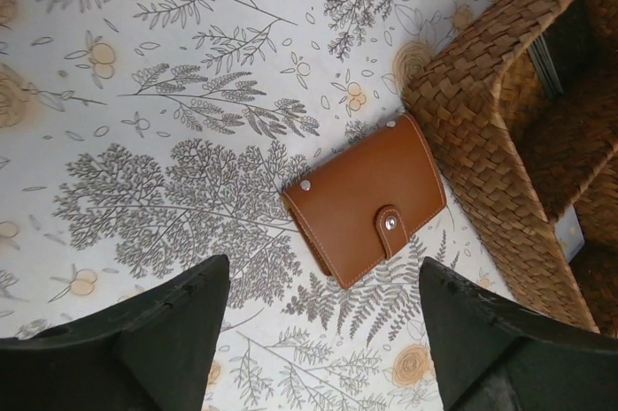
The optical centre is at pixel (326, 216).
Determine where the wallet lies with respect to the gripper's fingertips, reporting x, y, z in cm with camera axes x right, y down, z forward. [2.4, -2.7, 10.0]
